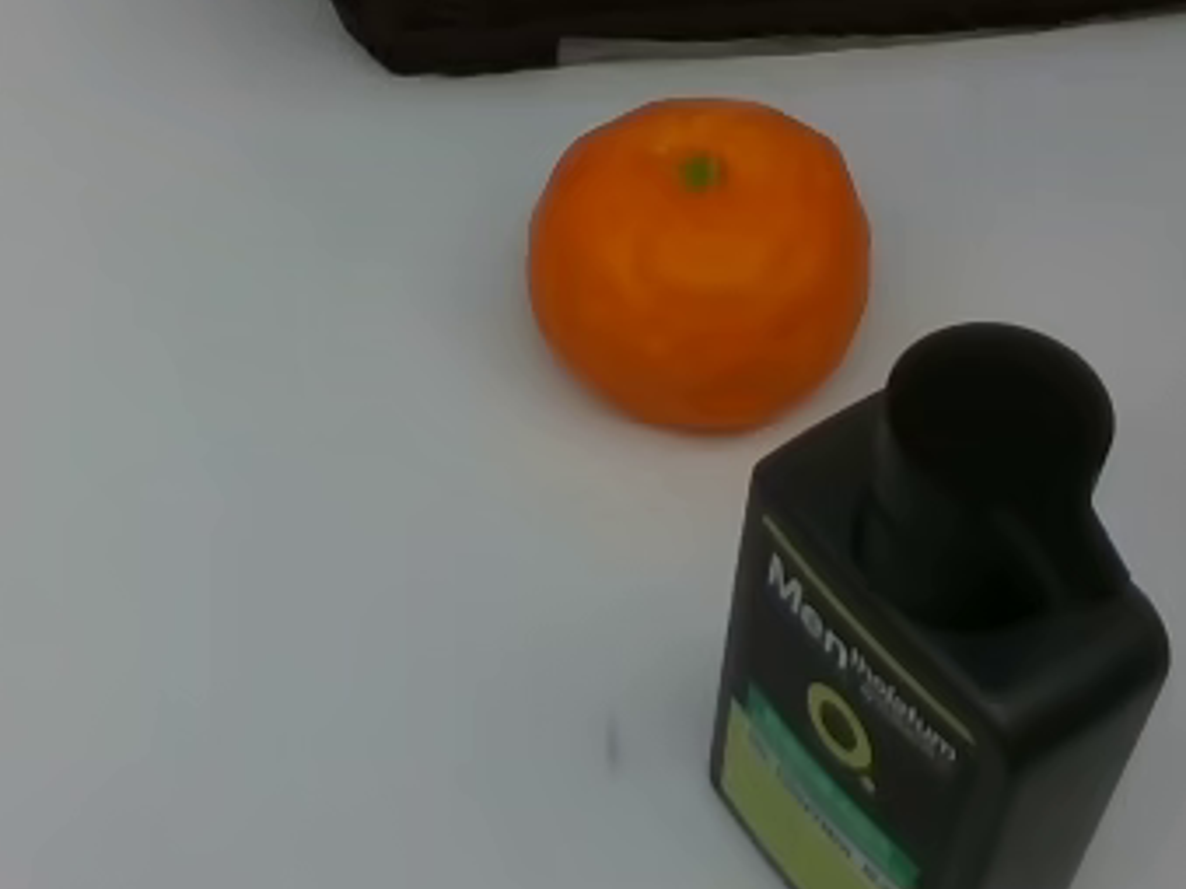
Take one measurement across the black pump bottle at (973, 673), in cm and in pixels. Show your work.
Real span ~ 8.3 cm
Endpoints: (795, 439), (1094, 832)
Span in the image = sqrt((1094 - 795)**2 + (832 - 439)**2) = 494 px
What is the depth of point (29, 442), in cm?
46.3
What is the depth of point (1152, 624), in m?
0.319
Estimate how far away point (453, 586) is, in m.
0.442
